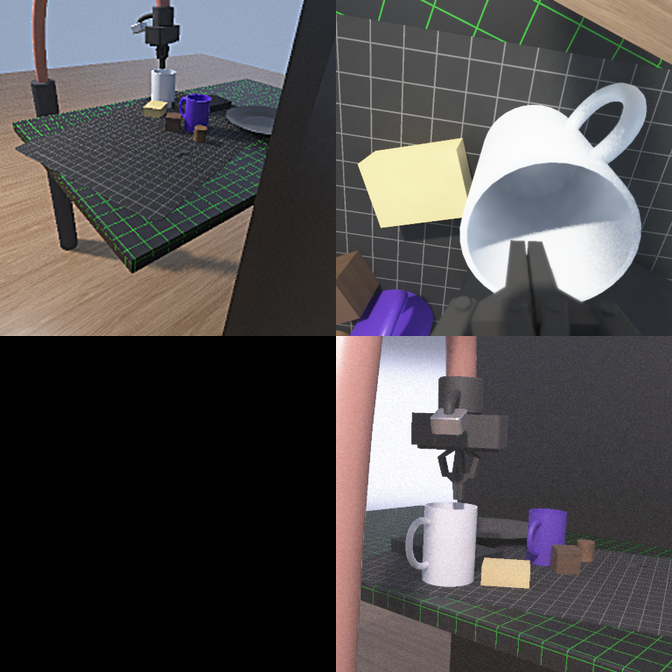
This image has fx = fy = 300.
The forward offset of the block seen at (418,182) from the gripper's fingertips along the gripper's pointing direction is ninety-seven millimetres.
The forward offset of the cube seen at (337,289) from the gripper's fingertips along the gripper's pointing direction is ninety millimetres.
Relative to the end effector, the cube seen at (337,289) falls on the left.
